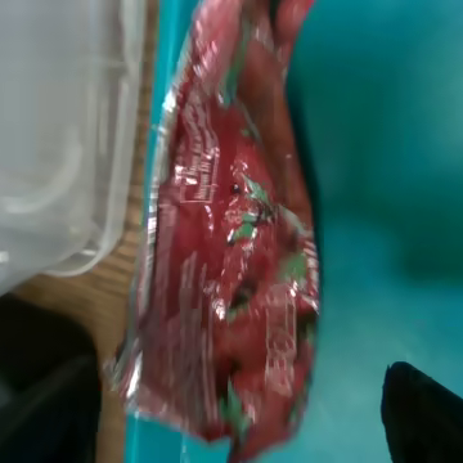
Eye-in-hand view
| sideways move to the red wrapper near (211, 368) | Left 8 millimetres. |
